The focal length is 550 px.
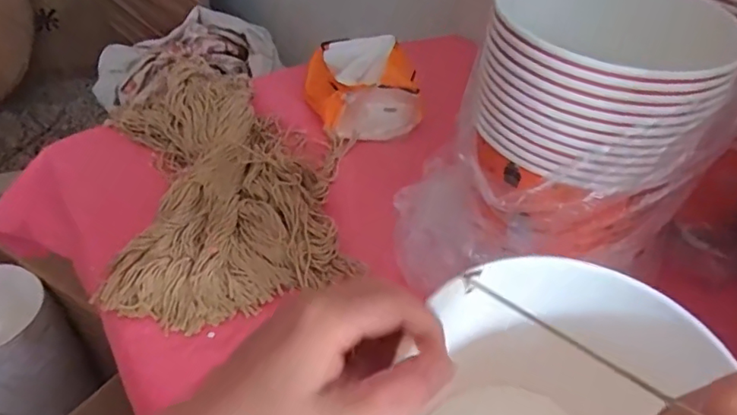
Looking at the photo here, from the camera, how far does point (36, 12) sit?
2.09m

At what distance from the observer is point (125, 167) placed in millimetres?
682

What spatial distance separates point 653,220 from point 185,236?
0.37 metres

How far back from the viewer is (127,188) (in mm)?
691

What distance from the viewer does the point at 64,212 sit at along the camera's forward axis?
62.6 cm

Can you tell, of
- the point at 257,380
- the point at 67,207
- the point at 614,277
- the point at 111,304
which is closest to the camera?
the point at 257,380

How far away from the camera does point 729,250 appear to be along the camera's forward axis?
1.565 feet

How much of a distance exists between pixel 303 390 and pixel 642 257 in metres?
0.33

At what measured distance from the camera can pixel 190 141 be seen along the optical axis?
56.4 centimetres

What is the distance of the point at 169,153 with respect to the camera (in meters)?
0.57

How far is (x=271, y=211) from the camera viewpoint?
0.47 m

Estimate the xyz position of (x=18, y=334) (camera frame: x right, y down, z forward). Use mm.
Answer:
(-513, 185, 802)

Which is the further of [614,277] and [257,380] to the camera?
[614,277]

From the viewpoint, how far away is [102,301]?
42.0 centimetres

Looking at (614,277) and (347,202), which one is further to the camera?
(347,202)

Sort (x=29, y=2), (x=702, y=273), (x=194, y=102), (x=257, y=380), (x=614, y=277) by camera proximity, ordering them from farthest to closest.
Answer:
(x=29, y=2)
(x=194, y=102)
(x=702, y=273)
(x=614, y=277)
(x=257, y=380)

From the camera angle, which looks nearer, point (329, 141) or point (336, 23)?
point (329, 141)

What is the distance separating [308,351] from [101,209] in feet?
1.77

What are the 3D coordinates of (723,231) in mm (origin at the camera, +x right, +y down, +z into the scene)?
(304, 20, 469)

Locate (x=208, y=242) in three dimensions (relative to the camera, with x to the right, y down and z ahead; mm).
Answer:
(-132, 29, 453)

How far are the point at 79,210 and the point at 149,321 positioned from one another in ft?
0.94

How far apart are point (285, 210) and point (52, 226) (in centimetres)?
32.0

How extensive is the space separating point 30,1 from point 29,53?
0.22 meters
